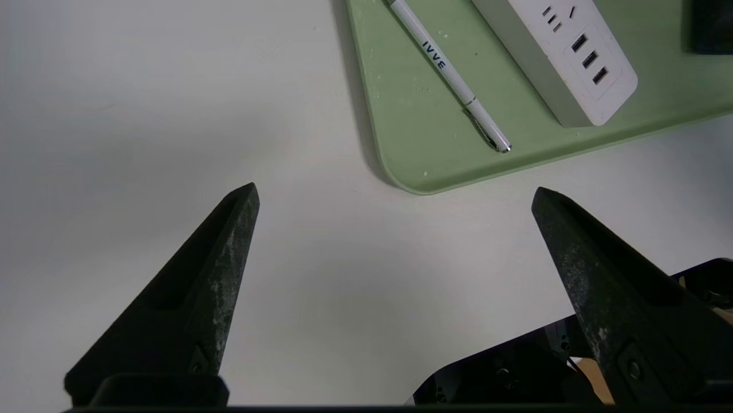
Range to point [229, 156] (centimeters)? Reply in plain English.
The distance between the lens and point [229, 156] is 22.7 cm.
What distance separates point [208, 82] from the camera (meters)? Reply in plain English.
In camera coordinates, point [208, 82] has a depth of 0.217 m.
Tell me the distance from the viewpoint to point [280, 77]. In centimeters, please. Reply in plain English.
The depth of point [280, 77] is 22.8 cm.
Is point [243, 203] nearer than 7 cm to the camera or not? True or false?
False.
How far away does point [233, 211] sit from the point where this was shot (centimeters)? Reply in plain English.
In this image, the depth of point [233, 211] is roughly 10.1 cm.
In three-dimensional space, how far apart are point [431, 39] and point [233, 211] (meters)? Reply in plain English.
The distance from point [431, 39] to point [233, 211] is 0.196 m.
